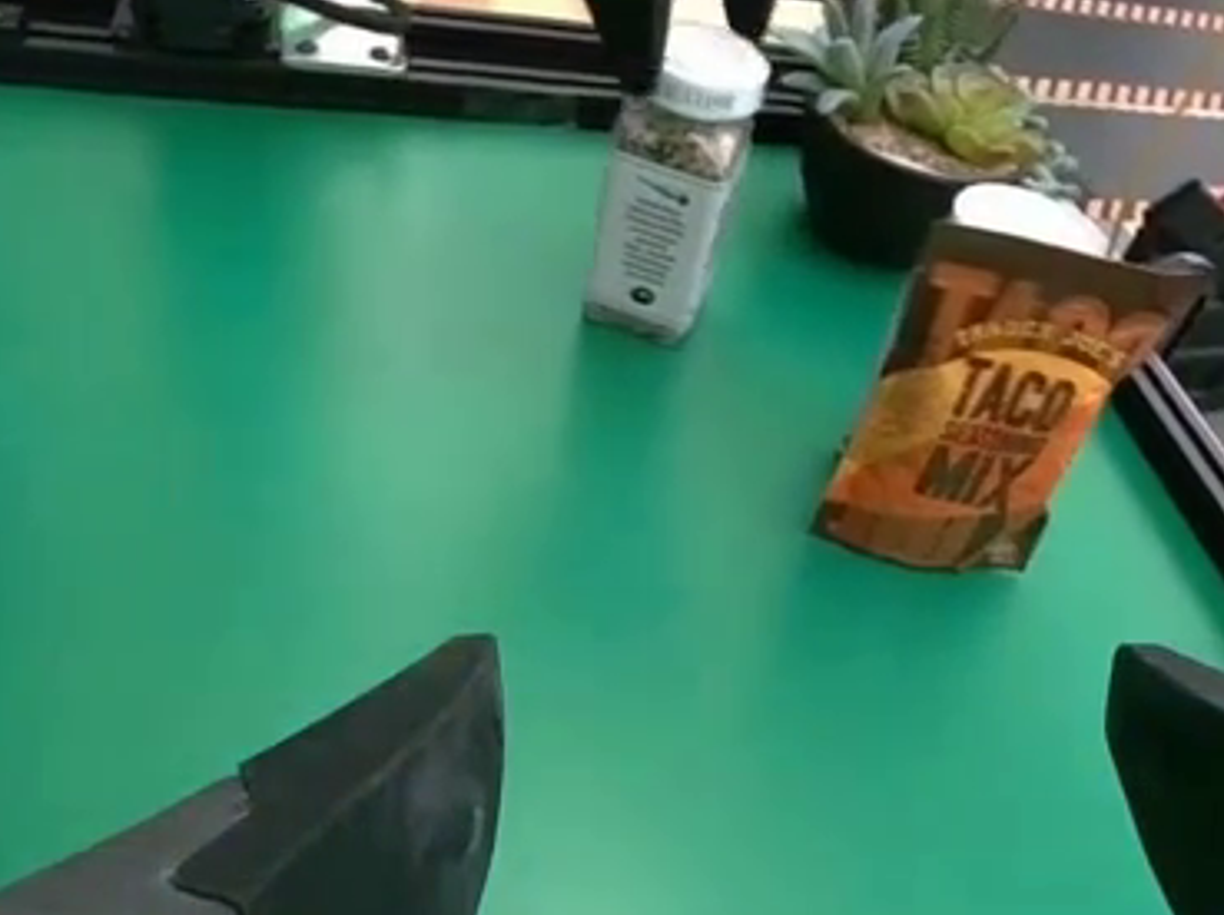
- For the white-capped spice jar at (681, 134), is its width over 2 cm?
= yes
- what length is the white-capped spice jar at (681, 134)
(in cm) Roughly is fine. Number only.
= 11
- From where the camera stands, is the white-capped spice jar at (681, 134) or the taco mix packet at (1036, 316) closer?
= taco mix packet
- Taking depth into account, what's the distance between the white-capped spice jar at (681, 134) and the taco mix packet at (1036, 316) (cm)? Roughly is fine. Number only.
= 14
